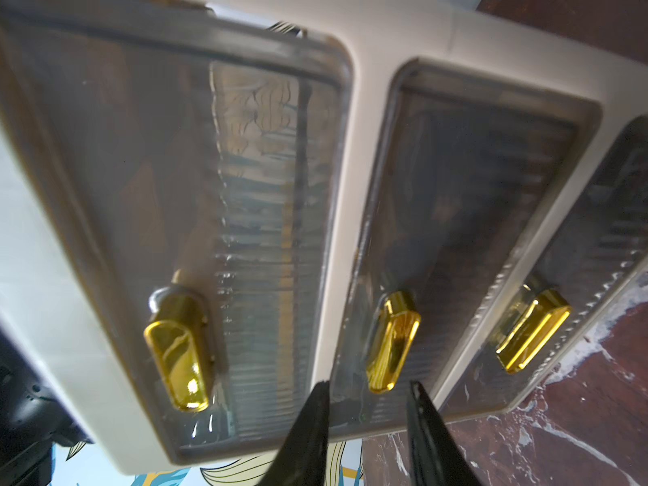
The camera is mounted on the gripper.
Operator: Which side of the gold knob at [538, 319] needs a block so the gold handle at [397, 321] can't slide sideways into it, left or right, from the camera's view? Return JSON.
Robot: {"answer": "left"}
Operator: Sliding the gold handle toward the gold knob? Push it right or left, as the camera sees it? Return JSON.
Robot: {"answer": "right"}
